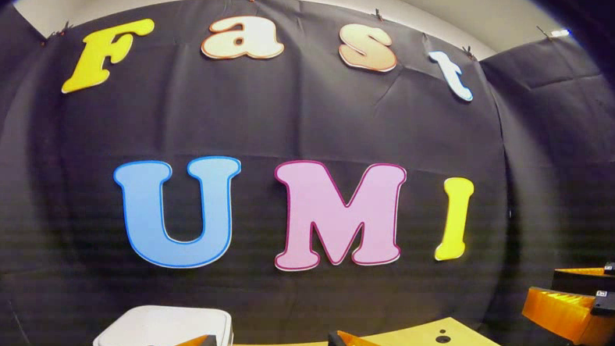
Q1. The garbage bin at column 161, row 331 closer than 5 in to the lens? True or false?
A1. False.

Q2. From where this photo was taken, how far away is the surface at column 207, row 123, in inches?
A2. Close to 23.3 in.

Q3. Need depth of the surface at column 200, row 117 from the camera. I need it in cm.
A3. It's 59.1 cm away.

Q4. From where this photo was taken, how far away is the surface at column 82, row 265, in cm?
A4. I'd say 45.5 cm.

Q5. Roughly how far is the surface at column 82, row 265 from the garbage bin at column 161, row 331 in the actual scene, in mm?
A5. It comes to 467 mm.

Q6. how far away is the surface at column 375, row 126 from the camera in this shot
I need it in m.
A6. Its depth is about 0.679 m.

